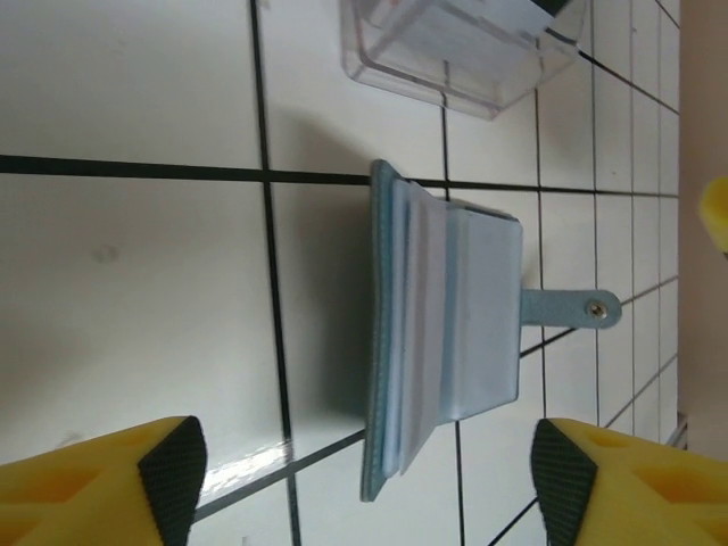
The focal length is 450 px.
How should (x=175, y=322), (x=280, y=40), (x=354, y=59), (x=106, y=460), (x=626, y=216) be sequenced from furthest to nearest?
(x=626, y=216)
(x=354, y=59)
(x=280, y=40)
(x=175, y=322)
(x=106, y=460)

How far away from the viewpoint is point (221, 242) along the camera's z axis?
0.443ft

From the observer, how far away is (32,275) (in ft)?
0.34

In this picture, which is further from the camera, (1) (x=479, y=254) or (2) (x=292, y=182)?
(1) (x=479, y=254)

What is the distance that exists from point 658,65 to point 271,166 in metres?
0.51

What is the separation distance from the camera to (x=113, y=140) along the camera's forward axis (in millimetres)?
113

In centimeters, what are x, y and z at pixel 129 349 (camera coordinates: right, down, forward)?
(-6.1, 1.9, 11.8)

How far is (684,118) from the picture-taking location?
1.882 feet

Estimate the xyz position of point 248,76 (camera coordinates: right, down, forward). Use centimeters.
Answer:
(-3.5, -6.2, 14.0)

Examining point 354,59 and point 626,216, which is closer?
point 354,59

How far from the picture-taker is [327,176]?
0.533 ft

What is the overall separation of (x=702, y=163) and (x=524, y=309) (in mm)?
491

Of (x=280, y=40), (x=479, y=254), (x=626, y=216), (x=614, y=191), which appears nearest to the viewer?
(x=280, y=40)

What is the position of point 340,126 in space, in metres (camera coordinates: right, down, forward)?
(-0.008, -0.055, 0.166)

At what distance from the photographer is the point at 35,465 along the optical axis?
0.230 feet

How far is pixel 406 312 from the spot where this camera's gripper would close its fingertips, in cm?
5.6

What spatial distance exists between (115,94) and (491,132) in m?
0.19

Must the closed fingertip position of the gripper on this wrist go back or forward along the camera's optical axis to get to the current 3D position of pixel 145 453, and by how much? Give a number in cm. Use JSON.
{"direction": "back", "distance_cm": 2.0}

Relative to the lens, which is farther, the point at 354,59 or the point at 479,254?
the point at 479,254

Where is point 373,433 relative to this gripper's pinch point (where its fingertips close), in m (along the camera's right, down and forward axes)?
(0.002, 0.013, 0.041)

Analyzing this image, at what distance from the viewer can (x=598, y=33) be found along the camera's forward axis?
1.144 feet

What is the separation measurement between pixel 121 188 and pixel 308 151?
0.208ft

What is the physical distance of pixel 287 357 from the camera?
0.501ft

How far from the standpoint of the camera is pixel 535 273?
28.1cm

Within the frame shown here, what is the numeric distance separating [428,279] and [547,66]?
20.4cm

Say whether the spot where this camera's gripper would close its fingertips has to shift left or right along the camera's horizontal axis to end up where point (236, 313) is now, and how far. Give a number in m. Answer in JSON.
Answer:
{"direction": "left", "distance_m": 0.040}
